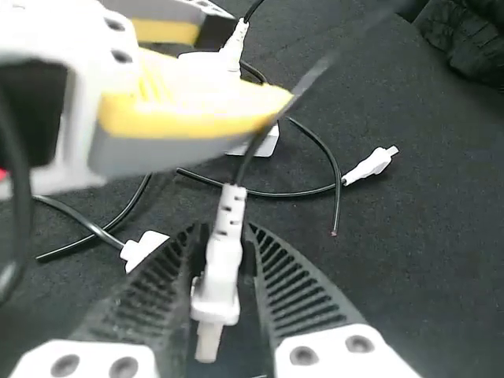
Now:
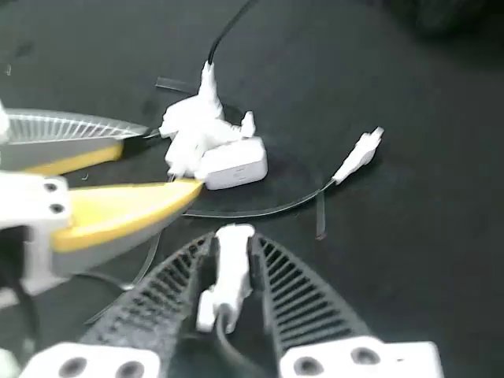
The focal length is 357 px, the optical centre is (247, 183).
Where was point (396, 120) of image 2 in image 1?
[410, 143]
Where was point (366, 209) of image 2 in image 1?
[366, 219]
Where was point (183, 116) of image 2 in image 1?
[202, 66]
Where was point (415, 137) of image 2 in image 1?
[425, 164]
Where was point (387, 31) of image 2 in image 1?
[417, 58]
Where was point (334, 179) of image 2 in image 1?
[344, 179]
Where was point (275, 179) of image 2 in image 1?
[280, 162]
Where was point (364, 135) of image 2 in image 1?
[379, 148]
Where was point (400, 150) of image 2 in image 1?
[409, 172]
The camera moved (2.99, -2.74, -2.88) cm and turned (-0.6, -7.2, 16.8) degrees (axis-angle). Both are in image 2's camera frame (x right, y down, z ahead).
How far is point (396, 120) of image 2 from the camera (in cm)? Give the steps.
Same point in image 1: (410, 143)
Lens distortion: small
With the camera's turn undone = (410, 143) rotated by (0.6, 7.2, -16.8) degrees = (447, 81)
Parallax in x = 447 - 396 = 51 px
Pixels from centre = 447 - 247 = 200 px
Depth = (focal length · move right - pixels from centre · move ahead) / parallax = (357 · 2.99 - 200 · (-2.88)) / 51 = (1067.43 - (-576)) / 51 = 1643.43 / 51 = 32.2 cm
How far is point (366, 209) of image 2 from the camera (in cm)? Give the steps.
Same point in image 1: (366, 219)
Lens distortion: small
With the camera's turn undone = (366, 219) rotated by (0.6, 7.2, -16.8) degrees = (423, 173)
Parallax in x = 423 - 366 = 57 px
Pixels from centre = 423 - 247 = 176 px
Depth = (focal length · move right - pixels from centre · move ahead) / parallax = (357 · 2.99 - 176 · (-2.88)) / 57 = (1067.43 - (-506.88)) / 57 = 1574.31 / 57 = 27.6 cm
